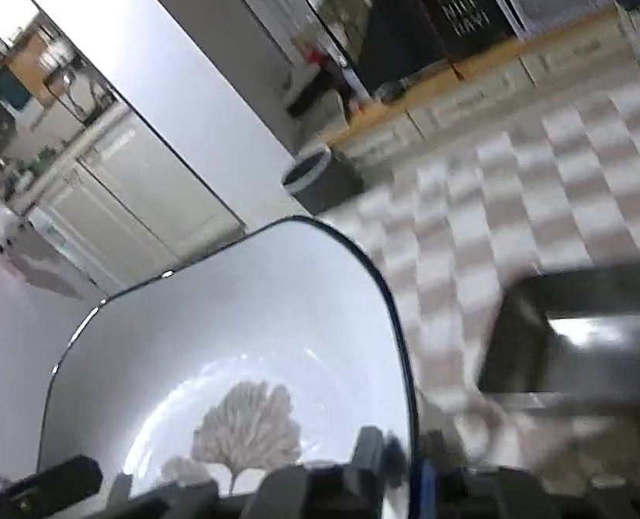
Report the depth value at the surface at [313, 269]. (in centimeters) 17.6 cm
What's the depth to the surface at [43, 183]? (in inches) 110.9 in
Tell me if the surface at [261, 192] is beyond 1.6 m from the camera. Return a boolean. true
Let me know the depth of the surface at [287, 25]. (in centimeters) 249.6 cm
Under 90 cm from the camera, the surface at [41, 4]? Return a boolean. false
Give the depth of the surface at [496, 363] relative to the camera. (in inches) 14.3 in
